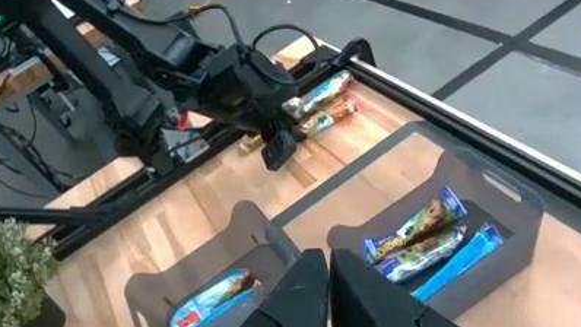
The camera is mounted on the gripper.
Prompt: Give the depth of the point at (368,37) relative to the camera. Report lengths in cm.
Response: About 261.6cm.

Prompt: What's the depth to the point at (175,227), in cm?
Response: About 75.1cm.

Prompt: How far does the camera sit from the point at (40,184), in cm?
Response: About 178.4cm.

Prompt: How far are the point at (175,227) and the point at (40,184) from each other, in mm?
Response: About 1283mm.

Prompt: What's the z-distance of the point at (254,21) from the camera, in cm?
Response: About 328.5cm.

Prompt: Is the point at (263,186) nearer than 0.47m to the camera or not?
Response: No.

